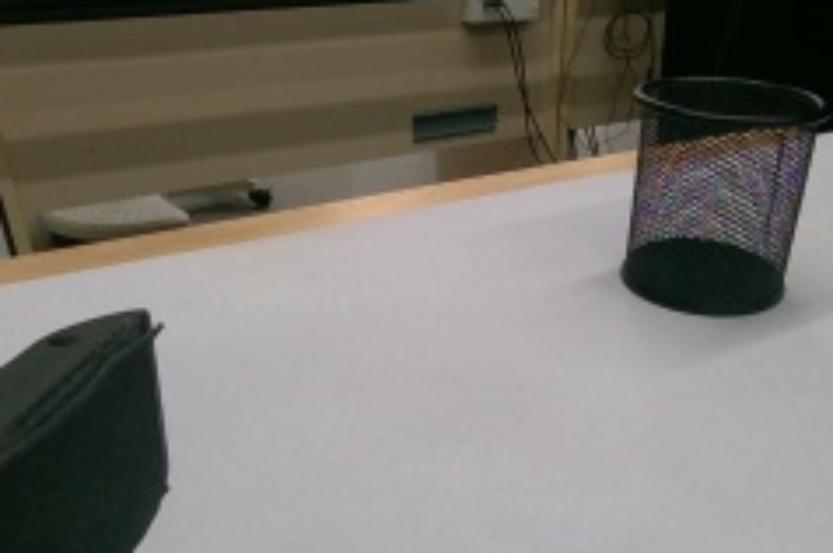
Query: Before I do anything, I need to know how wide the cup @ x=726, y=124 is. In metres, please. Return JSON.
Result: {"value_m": 0.074}
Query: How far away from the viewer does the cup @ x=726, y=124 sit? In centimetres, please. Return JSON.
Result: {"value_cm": 32.7}
